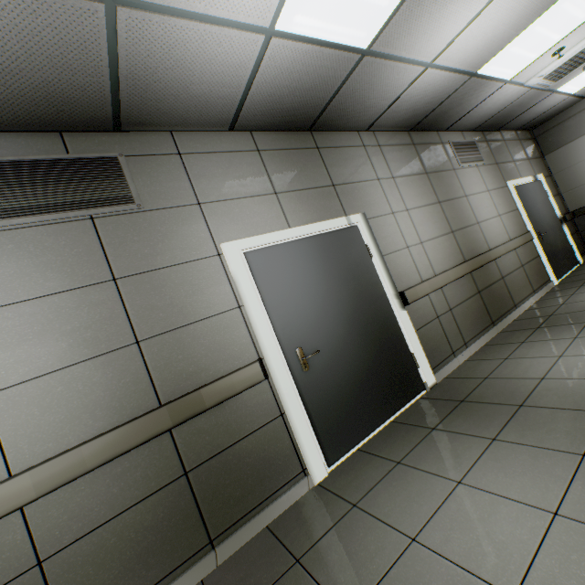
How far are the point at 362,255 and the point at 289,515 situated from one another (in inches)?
99.8

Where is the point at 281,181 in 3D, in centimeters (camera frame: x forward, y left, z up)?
(308, 12, 117)

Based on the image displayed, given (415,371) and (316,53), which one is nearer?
(316,53)

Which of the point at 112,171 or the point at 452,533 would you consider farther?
the point at 112,171

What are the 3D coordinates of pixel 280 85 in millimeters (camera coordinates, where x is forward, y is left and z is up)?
(2570, 108, 1819)

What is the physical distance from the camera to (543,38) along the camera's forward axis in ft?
11.3

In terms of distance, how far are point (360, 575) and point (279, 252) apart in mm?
2326

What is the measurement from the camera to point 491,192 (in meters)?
5.31

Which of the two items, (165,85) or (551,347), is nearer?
(165,85)

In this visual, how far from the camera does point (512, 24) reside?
2.98 meters

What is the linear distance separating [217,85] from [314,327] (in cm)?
220

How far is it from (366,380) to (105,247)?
2572 millimetres

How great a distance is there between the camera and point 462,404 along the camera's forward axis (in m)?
2.76

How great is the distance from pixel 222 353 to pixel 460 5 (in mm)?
3544

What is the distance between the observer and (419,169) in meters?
4.37

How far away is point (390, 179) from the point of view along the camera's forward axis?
3.98 metres

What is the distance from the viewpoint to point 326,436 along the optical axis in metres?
2.60

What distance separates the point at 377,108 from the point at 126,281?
339cm

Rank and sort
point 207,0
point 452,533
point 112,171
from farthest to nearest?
1. point 112,171
2. point 207,0
3. point 452,533

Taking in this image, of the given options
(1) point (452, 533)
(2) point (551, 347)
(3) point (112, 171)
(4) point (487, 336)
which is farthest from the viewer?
(4) point (487, 336)

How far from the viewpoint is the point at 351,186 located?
3.58 metres

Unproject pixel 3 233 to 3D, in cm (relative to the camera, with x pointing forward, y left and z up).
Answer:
(189, 187, 38)

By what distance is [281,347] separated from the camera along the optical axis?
2.60 m
